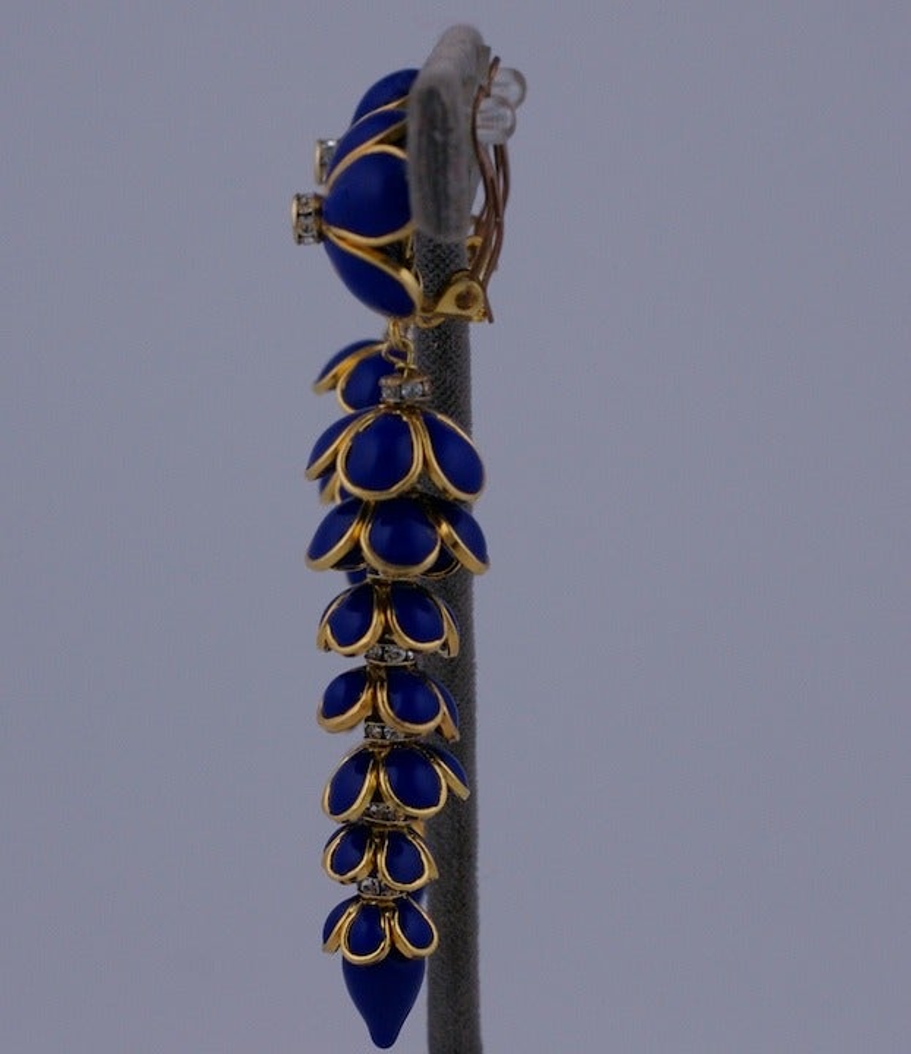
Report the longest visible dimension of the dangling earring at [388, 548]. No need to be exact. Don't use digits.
ten centimetres
